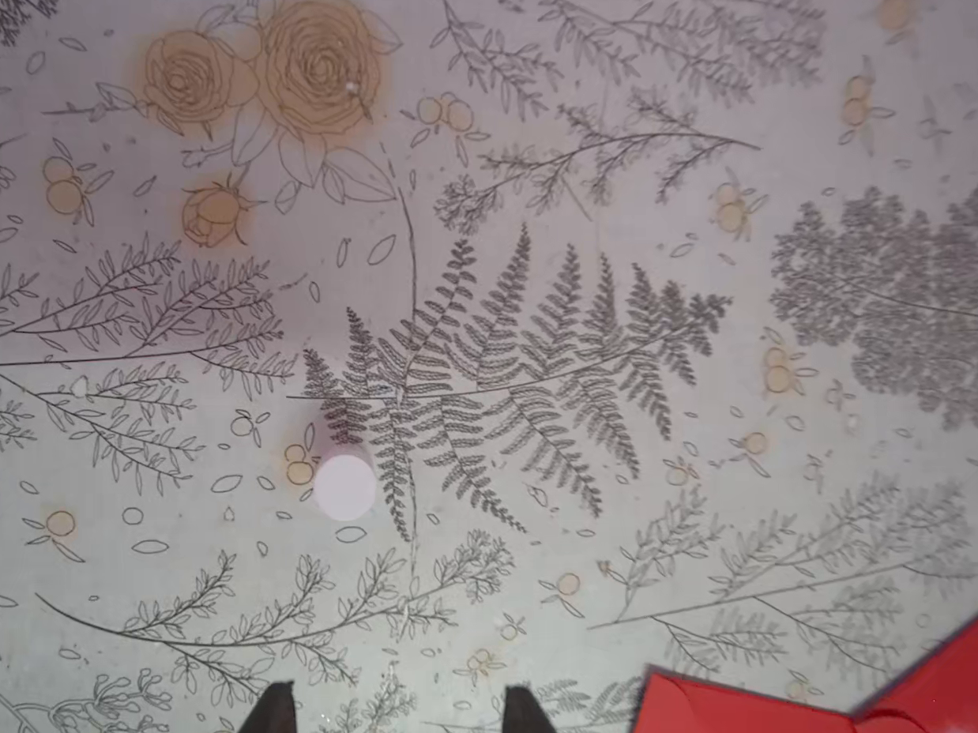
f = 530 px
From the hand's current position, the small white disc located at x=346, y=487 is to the left.
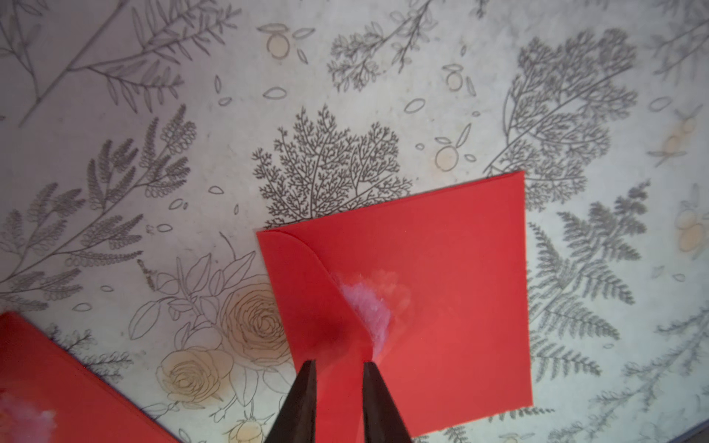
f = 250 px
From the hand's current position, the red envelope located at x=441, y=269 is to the right.
